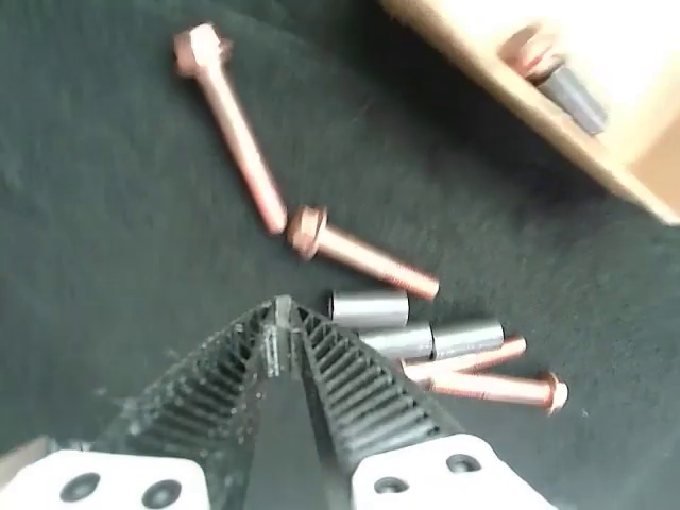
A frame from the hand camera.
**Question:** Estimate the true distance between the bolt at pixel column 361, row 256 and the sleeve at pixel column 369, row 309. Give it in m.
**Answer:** 0.024 metres

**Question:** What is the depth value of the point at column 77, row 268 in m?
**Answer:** 0.178 metres

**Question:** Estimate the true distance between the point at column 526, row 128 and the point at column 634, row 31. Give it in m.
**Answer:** 0.047 metres

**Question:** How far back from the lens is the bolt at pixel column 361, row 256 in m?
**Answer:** 0.190 metres

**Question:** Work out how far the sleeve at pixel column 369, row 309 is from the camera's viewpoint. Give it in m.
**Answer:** 0.199 metres

